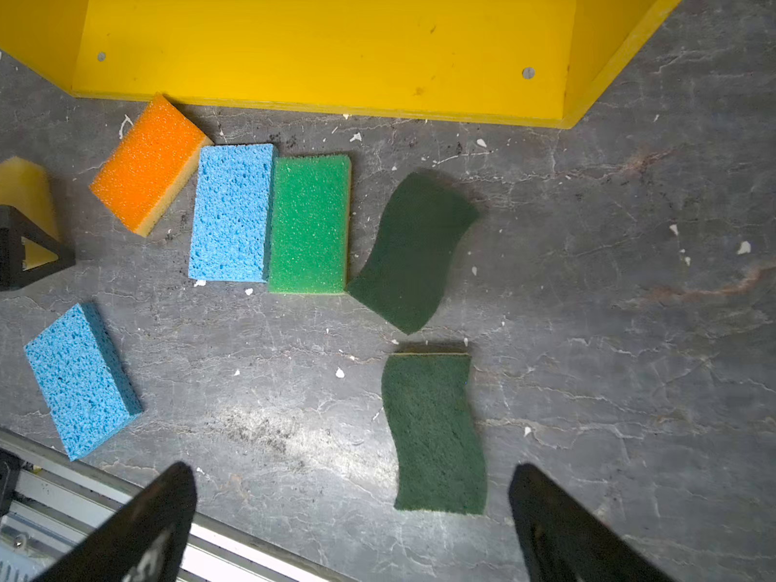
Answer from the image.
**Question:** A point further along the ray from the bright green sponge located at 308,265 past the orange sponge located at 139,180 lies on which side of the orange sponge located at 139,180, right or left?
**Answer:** Left

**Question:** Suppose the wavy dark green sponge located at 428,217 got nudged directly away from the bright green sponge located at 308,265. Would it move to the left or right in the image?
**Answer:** Right

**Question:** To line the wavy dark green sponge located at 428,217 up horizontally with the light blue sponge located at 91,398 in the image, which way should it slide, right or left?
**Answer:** Left

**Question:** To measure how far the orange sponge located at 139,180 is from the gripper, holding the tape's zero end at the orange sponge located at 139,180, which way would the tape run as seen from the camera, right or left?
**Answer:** Right

